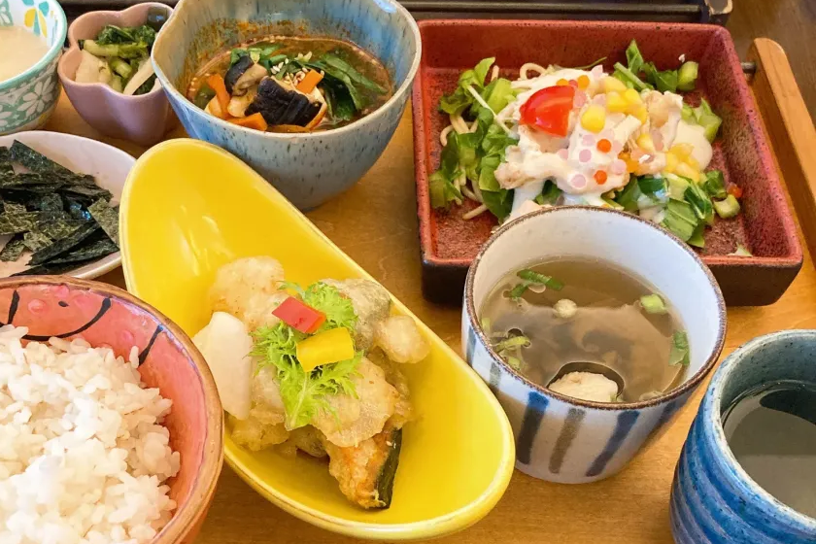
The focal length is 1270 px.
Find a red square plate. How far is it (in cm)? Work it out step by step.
Location: (581, 51)
Edge pixels: (415, 91), (782, 187)
Apparent size = √((782 - 415)² + (187 - 91)²) = 379 px
True size ≈ 16.5 cm
Distance from the camera = focal length × true size / apparent size = 1270 × 16.5 / 379 = 55.3 cm
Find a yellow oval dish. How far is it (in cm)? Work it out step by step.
Location: (251, 221)
Edge pixels: (137, 162), (475, 521)
Apparent size = √((475 - 137)² + (521 - 162)²) = 493 px
True size ≈ 18.4 cm
Distance from the camera = focal length × true size / apparent size = 1270 × 18.4 / 493 = 47.4 cm
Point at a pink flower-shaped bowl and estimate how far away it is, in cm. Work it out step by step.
Location: (106, 99)
Edge pixels: (94, 12), (137, 144)
Apparent size = √((137 - 94)² + (144 - 12)²) = 139 px
True size ≈ 6.0 cm
Distance from the camera = focal length × true size / apparent size = 1270 × 6.0 / 139 = 54.8 cm
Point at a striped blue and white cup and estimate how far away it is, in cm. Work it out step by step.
Location: (561, 416)
Edge pixels: (563, 482), (614, 210)
Apparent size = √((614 - 563)² + (482 - 210)²) = 277 px
True size ≈ 9.7 cm
Distance from the camera = focal length × true size / apparent size = 1270 × 9.7 / 277 = 44.5 cm
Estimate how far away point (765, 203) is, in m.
0.52
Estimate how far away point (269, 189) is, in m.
0.50
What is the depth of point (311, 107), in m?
0.52
